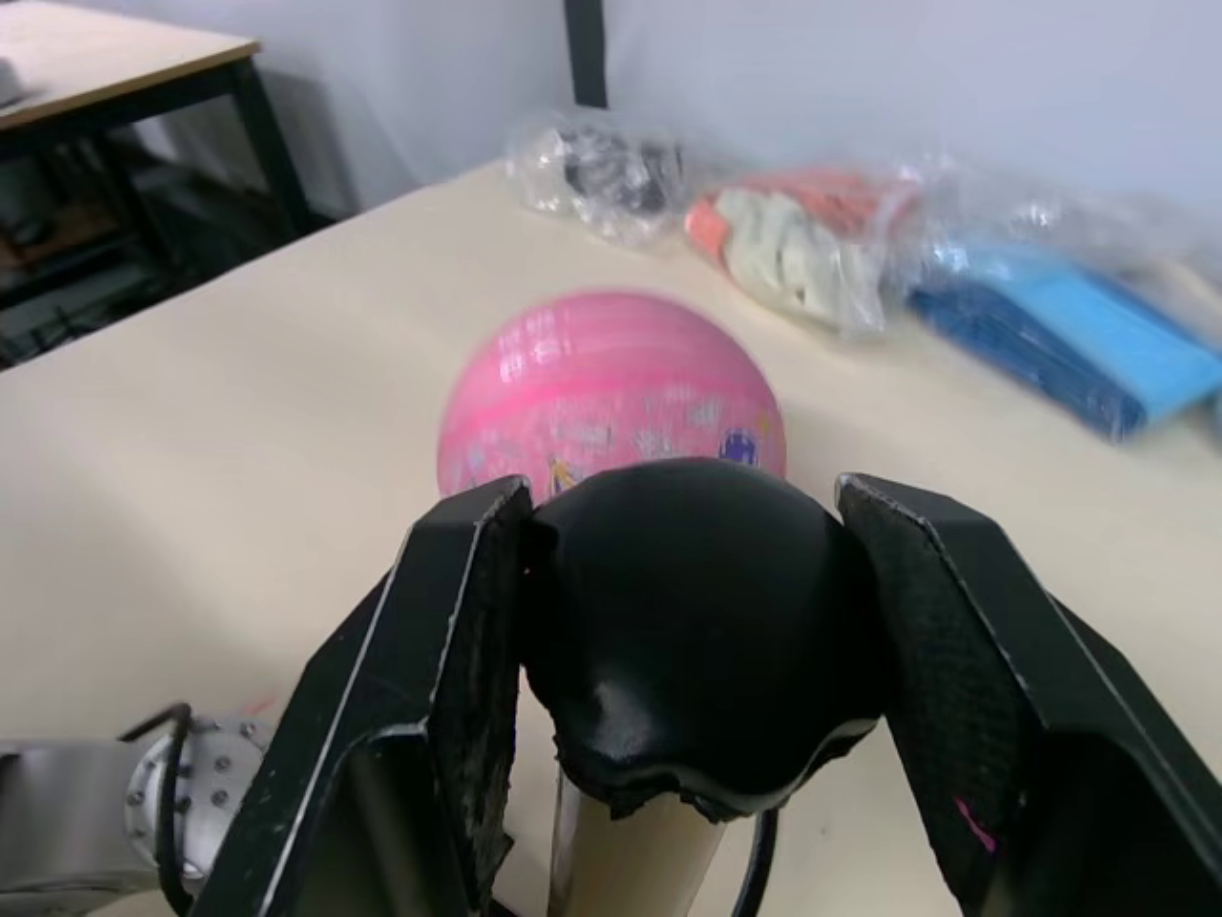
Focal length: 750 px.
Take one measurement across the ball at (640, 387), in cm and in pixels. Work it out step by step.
Real size: about 15.9 cm
Edge pixels: (446, 410), (763, 374)
Size in the image = sqrt((763 - 446)^2 + (410 - 374)^2) = 319 px
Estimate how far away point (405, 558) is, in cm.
7.2
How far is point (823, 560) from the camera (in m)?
0.084
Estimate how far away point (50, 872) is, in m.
0.258
